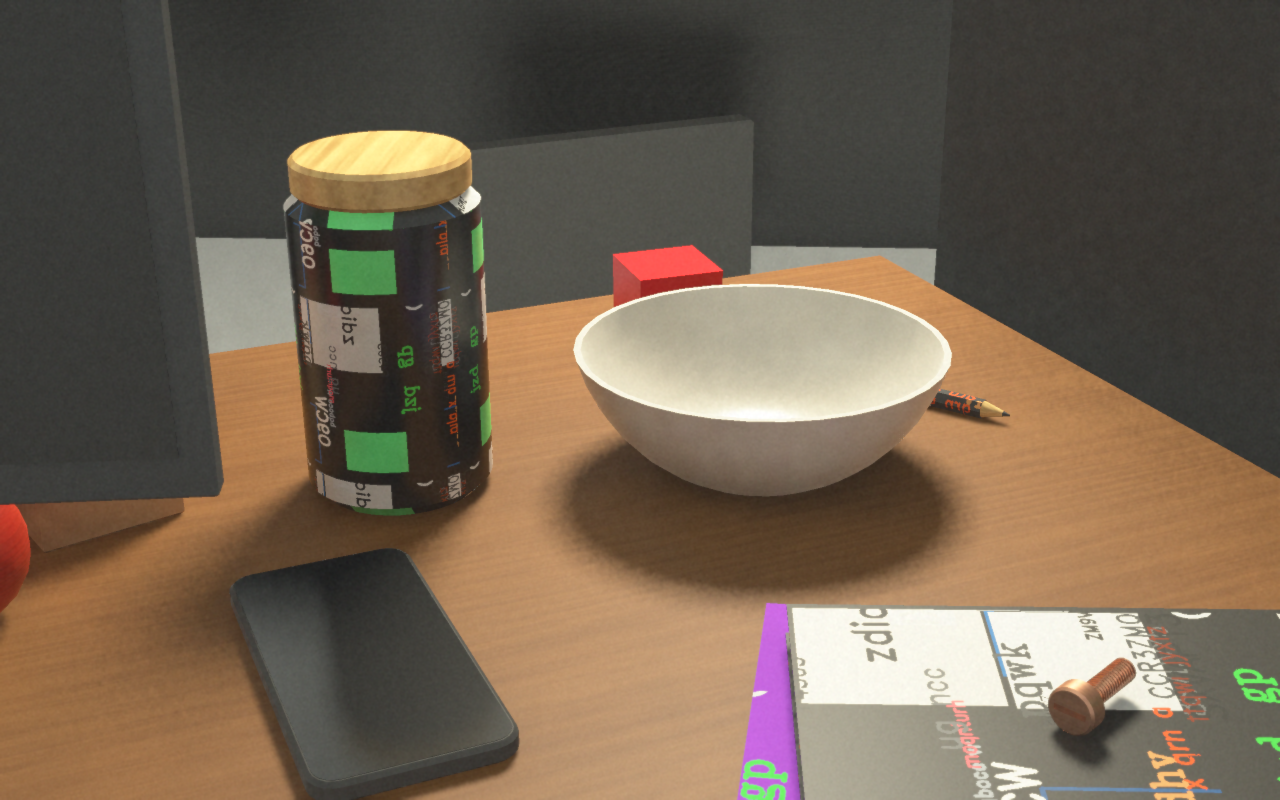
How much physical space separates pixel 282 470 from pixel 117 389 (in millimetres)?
306

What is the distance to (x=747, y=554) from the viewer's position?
645 mm

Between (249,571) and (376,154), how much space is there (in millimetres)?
169

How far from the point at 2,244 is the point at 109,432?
5.4 cm

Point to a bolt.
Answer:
(1089,698)

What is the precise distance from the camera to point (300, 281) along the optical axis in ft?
2.12

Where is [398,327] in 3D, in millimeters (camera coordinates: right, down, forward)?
(-93, -28, 640)

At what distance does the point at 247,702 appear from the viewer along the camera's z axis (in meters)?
0.55

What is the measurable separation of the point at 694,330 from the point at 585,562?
16.7 cm

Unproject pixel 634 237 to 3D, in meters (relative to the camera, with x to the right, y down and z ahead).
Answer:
(-0.010, -0.292, 2.969)

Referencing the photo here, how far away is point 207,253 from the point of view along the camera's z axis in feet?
11.40

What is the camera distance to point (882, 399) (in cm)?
73.3

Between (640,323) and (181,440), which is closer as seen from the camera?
(181,440)

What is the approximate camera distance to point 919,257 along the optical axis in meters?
3.42

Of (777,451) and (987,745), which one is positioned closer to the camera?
(987,745)

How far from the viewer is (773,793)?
473mm

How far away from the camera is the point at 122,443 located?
1.376 ft

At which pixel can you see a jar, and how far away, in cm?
(390,319), 63.8 cm

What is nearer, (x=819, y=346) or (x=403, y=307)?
(x=403, y=307)
